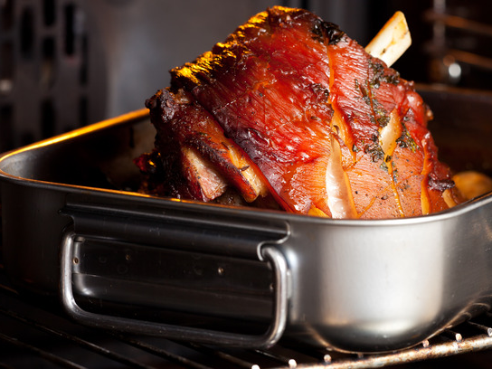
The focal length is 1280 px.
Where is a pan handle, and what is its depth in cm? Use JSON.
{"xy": [174, 328], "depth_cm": 70.8}
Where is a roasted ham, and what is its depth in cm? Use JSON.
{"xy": [295, 126], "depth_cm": 75.3}
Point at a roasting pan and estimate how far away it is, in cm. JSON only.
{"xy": [324, 254], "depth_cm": 67.5}
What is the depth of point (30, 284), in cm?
75.8
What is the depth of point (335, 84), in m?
0.78
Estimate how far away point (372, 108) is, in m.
0.79
